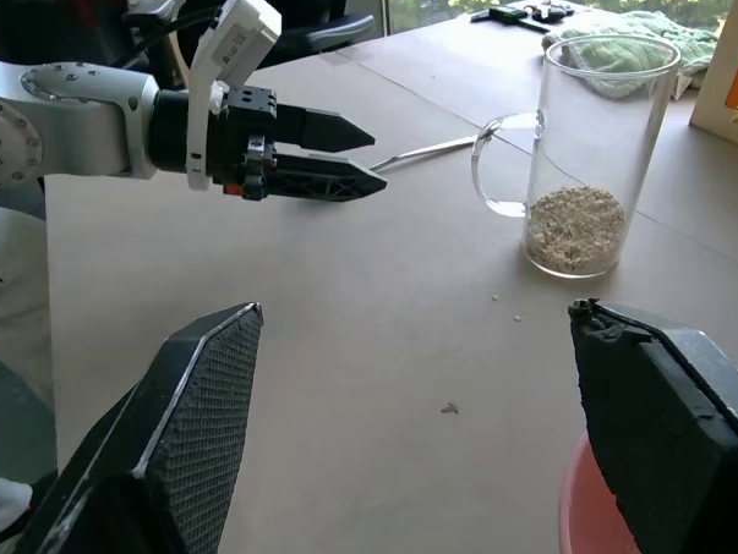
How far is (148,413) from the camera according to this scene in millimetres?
62

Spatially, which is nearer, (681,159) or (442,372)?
(442,372)

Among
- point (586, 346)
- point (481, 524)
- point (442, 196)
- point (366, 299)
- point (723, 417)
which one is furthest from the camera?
point (442, 196)

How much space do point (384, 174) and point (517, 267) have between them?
0.156m

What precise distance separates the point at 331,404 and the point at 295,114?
0.185 metres

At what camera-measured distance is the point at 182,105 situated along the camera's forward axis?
271mm

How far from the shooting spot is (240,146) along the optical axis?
0.901ft

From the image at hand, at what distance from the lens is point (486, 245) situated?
33.5 cm

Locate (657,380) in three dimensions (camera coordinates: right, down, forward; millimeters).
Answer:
(41, 15, 68)

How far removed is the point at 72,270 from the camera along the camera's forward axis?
1.183 ft

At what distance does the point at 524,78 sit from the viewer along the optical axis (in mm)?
540

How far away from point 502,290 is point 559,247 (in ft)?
0.147

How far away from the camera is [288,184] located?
0.945 feet

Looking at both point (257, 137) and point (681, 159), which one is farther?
point (681, 159)

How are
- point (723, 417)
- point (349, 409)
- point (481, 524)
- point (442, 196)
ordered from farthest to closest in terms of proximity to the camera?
point (442, 196) → point (349, 409) → point (481, 524) → point (723, 417)

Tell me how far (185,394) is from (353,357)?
212mm

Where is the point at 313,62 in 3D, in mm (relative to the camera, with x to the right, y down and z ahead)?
(-77, -299, 677)

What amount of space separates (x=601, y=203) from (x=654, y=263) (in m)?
0.061

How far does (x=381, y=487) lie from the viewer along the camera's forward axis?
0.216 meters

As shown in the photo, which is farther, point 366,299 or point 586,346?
point 366,299

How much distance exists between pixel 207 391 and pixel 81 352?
0.273 m

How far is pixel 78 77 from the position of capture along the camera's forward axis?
0.261 metres

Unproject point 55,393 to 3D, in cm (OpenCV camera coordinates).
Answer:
(-17.9, 6.7, 27.3)
